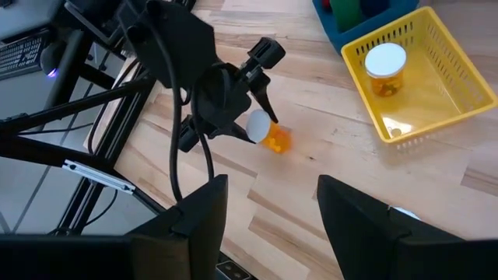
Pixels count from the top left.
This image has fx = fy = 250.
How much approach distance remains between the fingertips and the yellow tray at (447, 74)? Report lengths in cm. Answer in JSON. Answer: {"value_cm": 23.2}
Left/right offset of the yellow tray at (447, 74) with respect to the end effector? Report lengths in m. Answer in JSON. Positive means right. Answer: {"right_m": 0.241}
